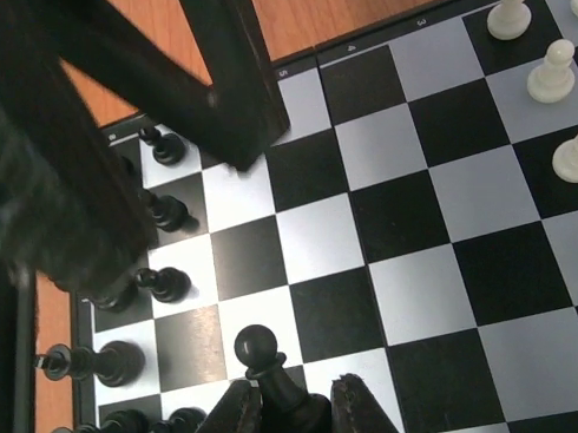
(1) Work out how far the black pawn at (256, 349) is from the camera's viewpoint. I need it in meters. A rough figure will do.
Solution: The camera is 0.09 m from the black pawn at (256, 349).
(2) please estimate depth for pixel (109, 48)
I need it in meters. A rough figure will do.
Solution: 0.10 m or so.
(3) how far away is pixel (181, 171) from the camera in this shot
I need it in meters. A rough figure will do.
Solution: It's roughly 0.22 m from the lens.
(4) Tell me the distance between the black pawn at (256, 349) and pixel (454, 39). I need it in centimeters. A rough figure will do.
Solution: Best guess: 17 cm.
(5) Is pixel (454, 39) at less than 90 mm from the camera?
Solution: No
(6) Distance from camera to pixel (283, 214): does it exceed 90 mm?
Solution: Yes
